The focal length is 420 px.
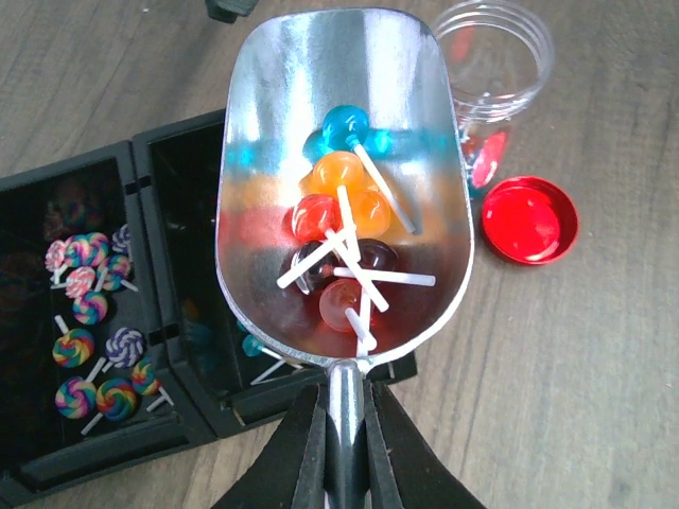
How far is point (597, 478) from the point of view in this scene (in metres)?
0.247

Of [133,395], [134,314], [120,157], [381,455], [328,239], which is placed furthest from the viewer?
[134,314]

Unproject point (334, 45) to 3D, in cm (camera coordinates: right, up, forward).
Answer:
(-0.3, 6.3, 12.1)

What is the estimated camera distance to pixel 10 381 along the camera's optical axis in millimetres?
250

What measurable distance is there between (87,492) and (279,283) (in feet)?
0.869

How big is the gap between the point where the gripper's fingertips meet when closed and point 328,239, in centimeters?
4.1

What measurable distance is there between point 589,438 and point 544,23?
32.8 cm

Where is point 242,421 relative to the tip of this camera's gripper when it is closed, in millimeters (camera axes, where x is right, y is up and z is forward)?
(-59, -59, 143)

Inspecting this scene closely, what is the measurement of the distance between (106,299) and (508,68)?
365mm

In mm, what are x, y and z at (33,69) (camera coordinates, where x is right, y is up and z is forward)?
(-286, 174, 378)

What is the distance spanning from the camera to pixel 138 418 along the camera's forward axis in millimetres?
274

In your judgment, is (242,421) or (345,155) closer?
(345,155)

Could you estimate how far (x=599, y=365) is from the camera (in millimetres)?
267

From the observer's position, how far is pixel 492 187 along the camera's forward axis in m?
0.310

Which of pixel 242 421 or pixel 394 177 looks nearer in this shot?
pixel 394 177

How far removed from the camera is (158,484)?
0.263 m

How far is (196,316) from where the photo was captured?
240 millimetres

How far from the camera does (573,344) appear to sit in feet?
0.892

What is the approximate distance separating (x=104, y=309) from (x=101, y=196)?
0.079m

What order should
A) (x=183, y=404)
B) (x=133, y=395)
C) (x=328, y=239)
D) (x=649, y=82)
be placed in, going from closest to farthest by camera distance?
(x=328, y=239) → (x=183, y=404) → (x=133, y=395) → (x=649, y=82)

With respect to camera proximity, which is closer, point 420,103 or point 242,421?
point 420,103

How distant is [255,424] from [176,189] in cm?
16.0

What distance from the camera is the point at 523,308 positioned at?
0.923ft

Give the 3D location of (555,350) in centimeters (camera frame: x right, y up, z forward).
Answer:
(13.9, -6.1, 27.2)

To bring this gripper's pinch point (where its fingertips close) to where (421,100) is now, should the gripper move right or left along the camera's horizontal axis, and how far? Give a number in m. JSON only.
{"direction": "right", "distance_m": 0.020}

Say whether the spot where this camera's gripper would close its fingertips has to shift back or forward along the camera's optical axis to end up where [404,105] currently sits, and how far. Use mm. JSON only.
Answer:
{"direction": "forward", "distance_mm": 18}
